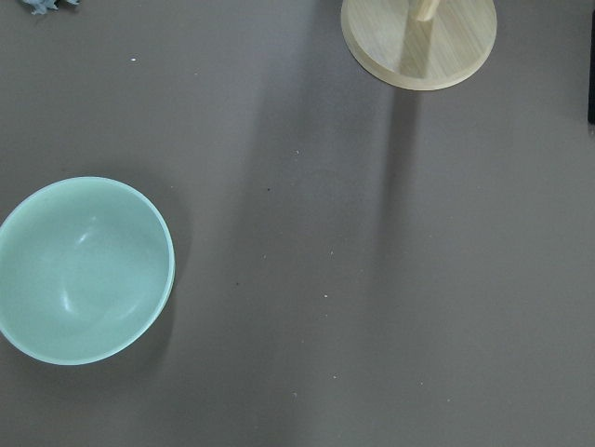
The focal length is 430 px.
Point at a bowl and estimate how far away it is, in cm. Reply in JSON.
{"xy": [87, 263], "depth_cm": 35.9}
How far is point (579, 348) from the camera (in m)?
0.356
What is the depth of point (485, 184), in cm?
38.7
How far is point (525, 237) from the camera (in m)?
0.377
